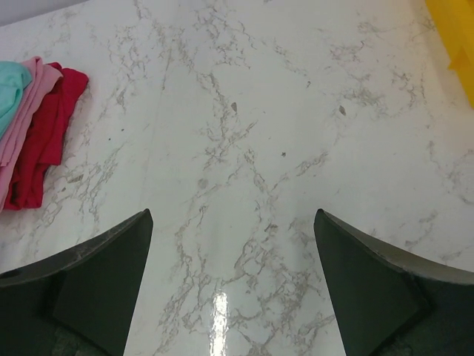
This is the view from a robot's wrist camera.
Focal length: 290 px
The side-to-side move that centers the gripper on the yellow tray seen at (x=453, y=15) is 202 mm to the right.
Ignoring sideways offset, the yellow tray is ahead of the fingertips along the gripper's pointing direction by 201 mm.
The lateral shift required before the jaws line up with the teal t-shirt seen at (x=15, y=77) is 278 mm to the left.
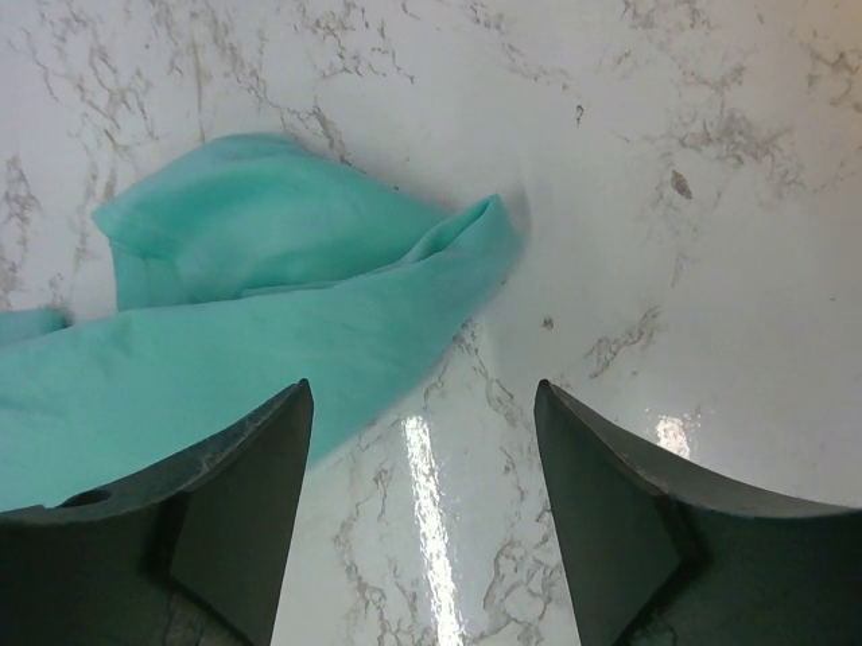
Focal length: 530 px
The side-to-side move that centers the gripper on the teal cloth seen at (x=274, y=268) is 77 mm to the left.
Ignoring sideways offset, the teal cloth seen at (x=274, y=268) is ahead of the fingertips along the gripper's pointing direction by 118 mm.
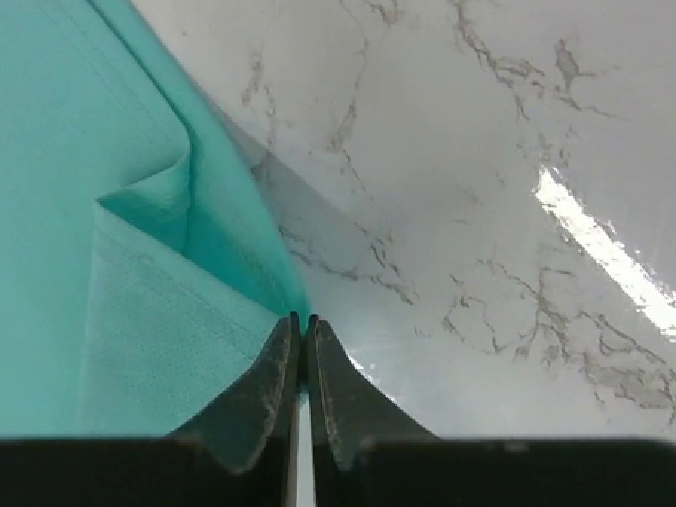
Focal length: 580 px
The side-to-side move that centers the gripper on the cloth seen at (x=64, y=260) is 89 mm to the left.
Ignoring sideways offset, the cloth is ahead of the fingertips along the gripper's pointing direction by 56 mm.
